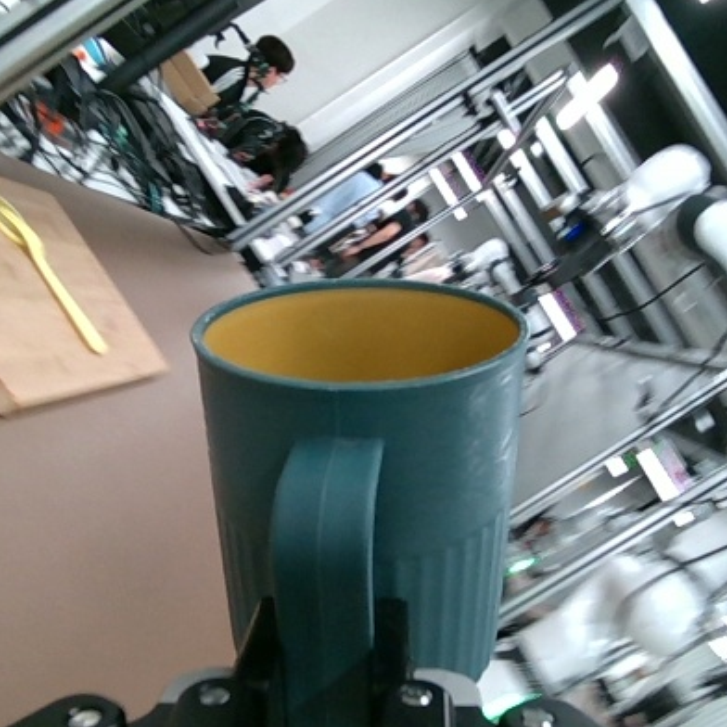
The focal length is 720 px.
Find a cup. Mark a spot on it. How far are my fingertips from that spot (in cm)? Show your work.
Where the fingertips would meet: at (331, 639), depth ≈ 16.4 cm
Cup: at (360, 397), depth ≈ 13.3 cm
Ahead = object depth − fingertip depth = 13.3 − 16.4 = -3.1 cm
Right of the fingertips ≈ 0.7 cm
Down from the fingertips ≈ -5.7 cm
Straight-line distance = √(ahead² + right² + down²) = √((-3.1)² + 0.7² + (-5.7)²) = 6.5 cm
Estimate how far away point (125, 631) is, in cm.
48.7
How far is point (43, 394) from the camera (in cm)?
53.9
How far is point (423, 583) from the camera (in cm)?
14.8
